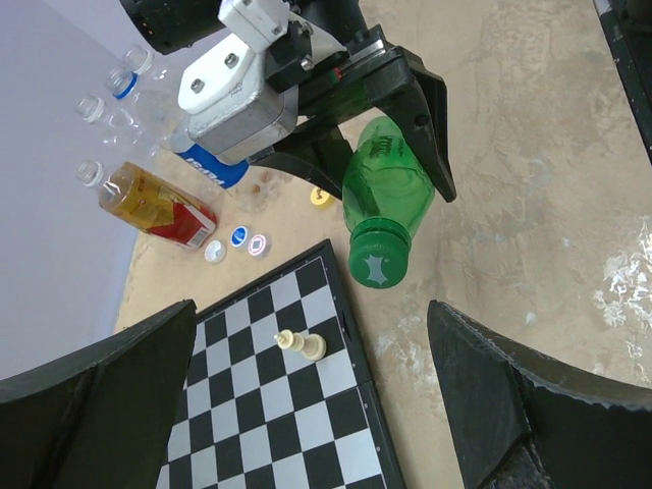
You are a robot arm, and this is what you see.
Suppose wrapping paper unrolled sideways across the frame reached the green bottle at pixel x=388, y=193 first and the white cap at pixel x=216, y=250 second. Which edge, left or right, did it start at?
Right

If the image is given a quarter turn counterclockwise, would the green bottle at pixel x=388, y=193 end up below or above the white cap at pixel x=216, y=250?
Above

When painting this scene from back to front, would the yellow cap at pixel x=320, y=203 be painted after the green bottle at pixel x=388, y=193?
No

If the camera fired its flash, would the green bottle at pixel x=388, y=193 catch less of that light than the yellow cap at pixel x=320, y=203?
No

